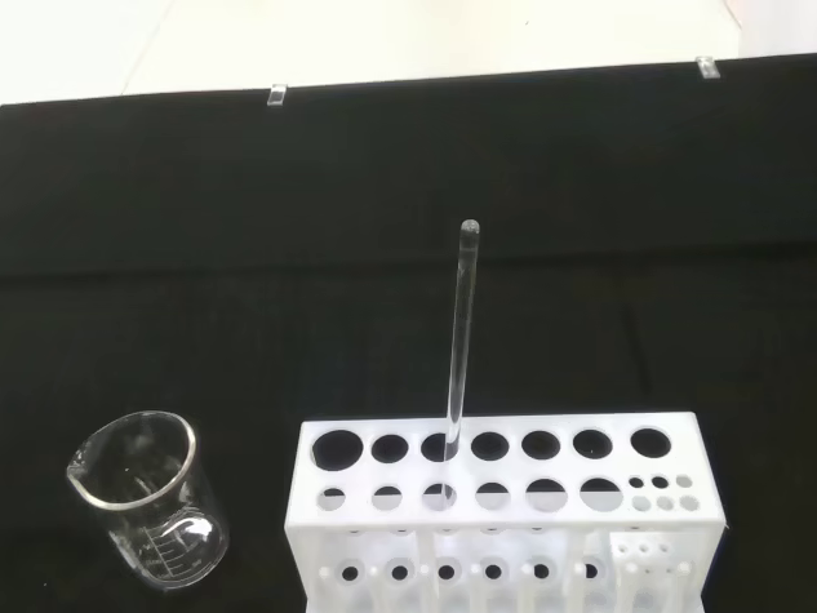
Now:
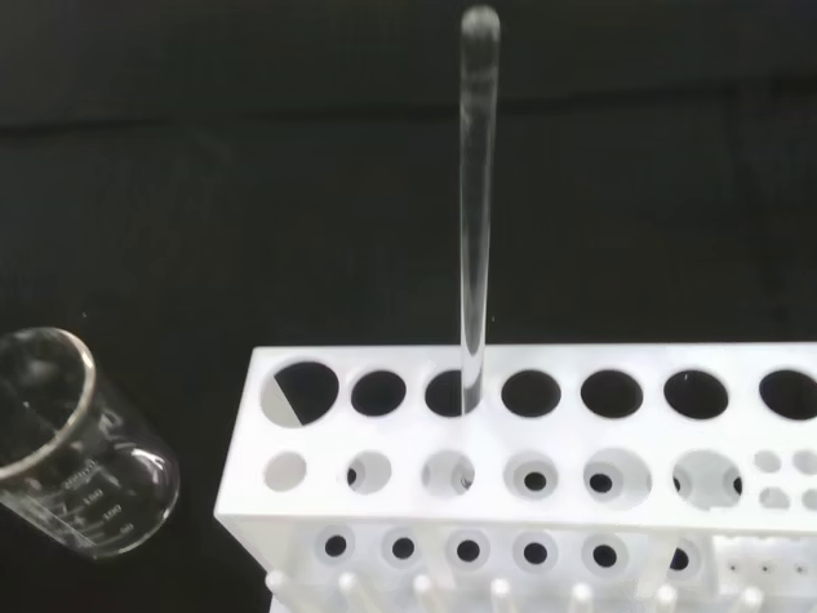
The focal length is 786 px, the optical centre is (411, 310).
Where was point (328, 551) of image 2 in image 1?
[344, 577]
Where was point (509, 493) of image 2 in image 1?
[479, 506]
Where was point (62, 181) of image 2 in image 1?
[117, 317]
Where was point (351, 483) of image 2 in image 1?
[375, 505]
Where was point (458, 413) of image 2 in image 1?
[444, 459]
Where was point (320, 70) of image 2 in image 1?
[318, 237]
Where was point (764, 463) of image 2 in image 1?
[634, 484]
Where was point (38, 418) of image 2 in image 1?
[136, 479]
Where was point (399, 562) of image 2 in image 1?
[397, 581]
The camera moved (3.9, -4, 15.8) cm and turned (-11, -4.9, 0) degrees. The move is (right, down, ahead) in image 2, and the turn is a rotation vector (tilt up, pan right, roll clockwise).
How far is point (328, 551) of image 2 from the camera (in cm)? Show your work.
In image 1: (344, 577)
Lens distortion: small
Corrected for the turn = (344, 577) rotated by (11, 4.9, 0) degrees = (413, 416)
Parallax in y = 416 - 551 = -135 px
Pixels from centre = 416 - 310 = 106 px
Depth = (focal length · move down - pixels from centre · move ahead) / parallax = (786 · (-4) - 106 · 15.8) / (-135) = (-3144 - 1674.8) / (-135) = -4818.8 / (-135) = 35.7 cm
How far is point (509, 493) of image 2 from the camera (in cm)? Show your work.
In image 1: (479, 506)
Lens distortion: small
Corrected for the turn = (479, 506) rotated by (11, 4.9, 0) degrees = (545, 352)
Parallax in y = 352 - 493 = -141 px
Pixels from centre = 352 - 310 = 42 px
Depth = (focal length · move down - pixels from centre · move ahead) / parallax = (786 · (-4) - 42 · 15.8) / (-141) = (-3144 - 663.6) / (-141) = -3807.6 / (-141) = 27.0 cm
